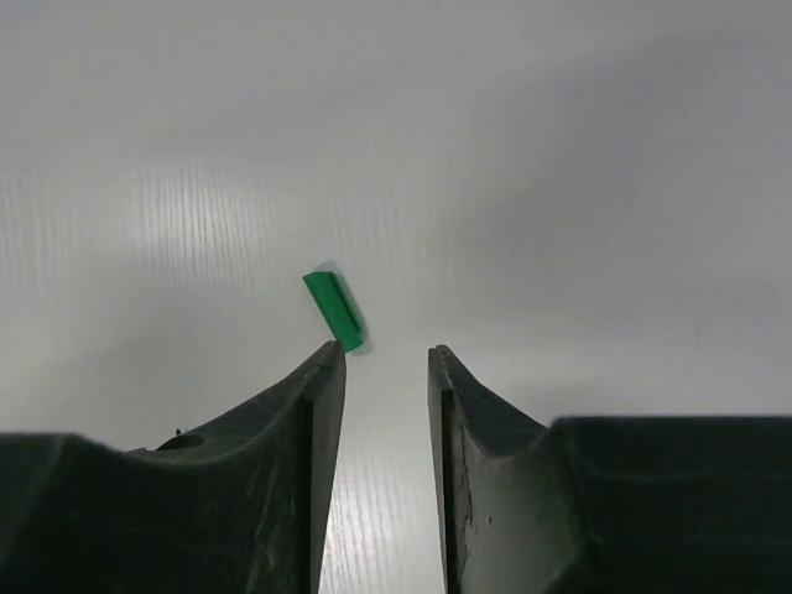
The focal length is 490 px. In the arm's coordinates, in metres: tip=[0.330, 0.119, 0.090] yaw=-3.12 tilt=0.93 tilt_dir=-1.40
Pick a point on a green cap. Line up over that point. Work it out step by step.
Green cap: pixel (335, 311)
Spot straight below the gripper: (431, 335)
Error right in the image ≈ -0.044 m
Error up in the image ≈ 0.011 m
Image right, in the arm's axes = (cos(yaw), sin(yaw)) = (cos(-3.12), sin(-3.12)) = (-1.000, -0.022)
Image up, in the arm's axes = (-sin(yaw), cos(yaw)) = (0.022, -1.000)
Move = error right × image right + error up × image up = -0.044 × (-1.000, -0.022) + 0.011 × (0.022, -1.000) = (0.044, -0.010) m
New position = tip + move = (0.330, 0.119) + (0.044, -0.010) = (0.374, 0.109) m
Distance to move = √(0.044² + (-0.010)²) = 0.045 m
Lined up before moving (within 0.02 m)? 0.045 ≥ 0.02, so no
